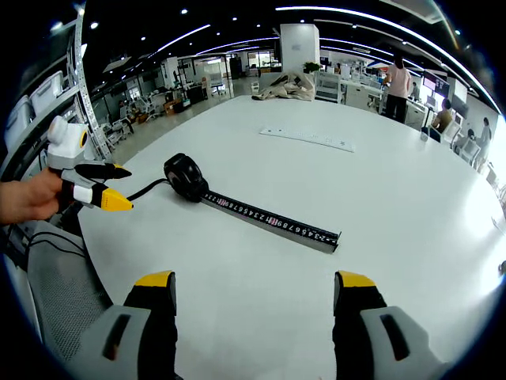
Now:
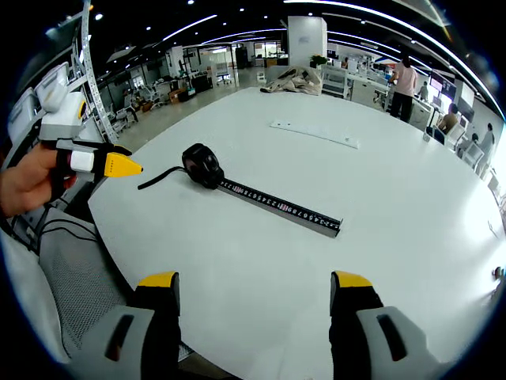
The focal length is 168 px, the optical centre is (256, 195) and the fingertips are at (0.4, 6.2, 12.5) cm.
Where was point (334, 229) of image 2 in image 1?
[331, 244]
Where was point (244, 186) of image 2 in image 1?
[229, 198]
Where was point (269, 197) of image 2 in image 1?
[257, 210]
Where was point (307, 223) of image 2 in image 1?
[300, 238]
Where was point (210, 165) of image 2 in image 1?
[192, 176]
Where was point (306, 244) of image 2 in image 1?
[299, 262]
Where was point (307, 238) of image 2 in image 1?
[301, 254]
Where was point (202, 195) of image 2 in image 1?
[186, 209]
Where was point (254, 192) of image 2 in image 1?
[240, 205]
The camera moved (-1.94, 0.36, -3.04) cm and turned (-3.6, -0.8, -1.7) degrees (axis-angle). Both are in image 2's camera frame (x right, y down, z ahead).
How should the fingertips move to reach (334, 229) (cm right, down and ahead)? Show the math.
In image 1: (331, 244)
Lens distortion: small
Corrected for the turn = (331, 244) rotated by (3.6, 0.8, 1.7) degrees = (331, 235)
Parallax in y = 235 - 229 = 6 px, too small to triangulate
Estimated depth ≈ 24.5 cm
Right of the camera ≈ 12.6 cm
Down from the camera ≈ 5.5 cm
Offset = (right, down, depth) - fingertips = (12.6, 5.5, 24.5) - (0.4, 6.2, 12.5) = (12.2, -0.7, 12.0) cm
Between the fingers? no
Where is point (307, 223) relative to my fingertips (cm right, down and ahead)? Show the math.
In image 1: (300, 238)
Lens distortion: small
Corrected for the turn = (300, 238) rotated by (3.6, 0.8, 1.7) degrees = (301, 228)
Parallax in x = 301 - 307 = -6 px, too small to triangulate
Estimated depth ≈ 26.6 cm
Right of the camera ≈ 8.5 cm
Down from the camera ≈ 4.7 cm
Offset = (right, down, depth) - fingertips = (8.5, 4.7, 26.6) - (0.4, 6.2, 12.5) = (8.1, -1.5, 14.1) cm
Between the fingers? no
